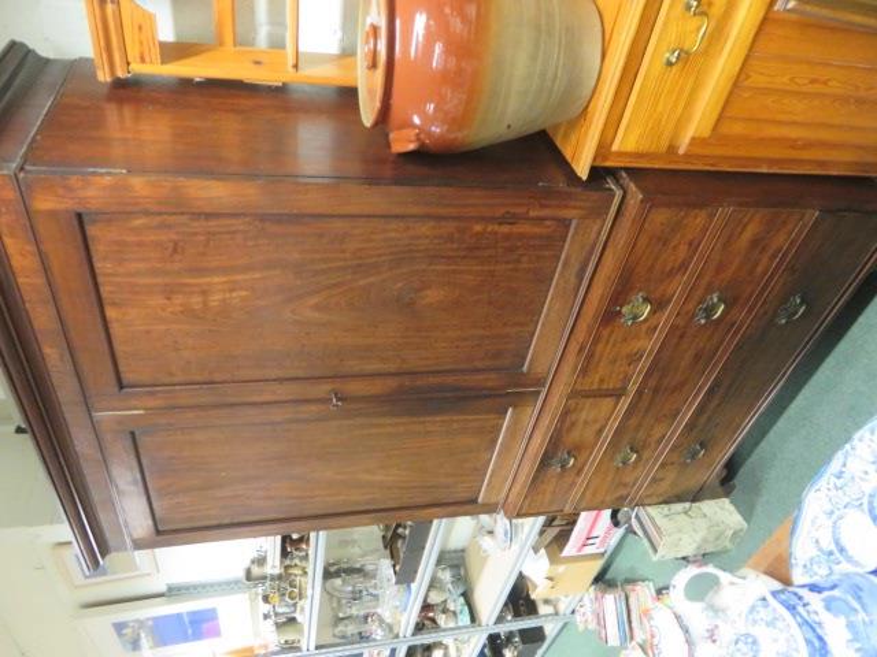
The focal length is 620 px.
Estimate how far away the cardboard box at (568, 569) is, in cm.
165.0
